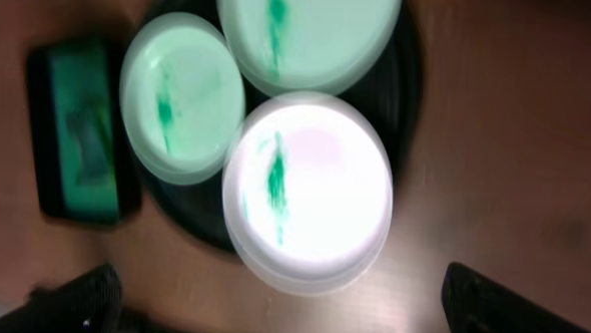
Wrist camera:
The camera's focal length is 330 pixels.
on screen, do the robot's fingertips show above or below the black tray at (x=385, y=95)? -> below
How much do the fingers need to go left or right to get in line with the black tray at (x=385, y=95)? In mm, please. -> 97mm to the right
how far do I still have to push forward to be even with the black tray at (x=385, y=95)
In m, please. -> about 0.226m
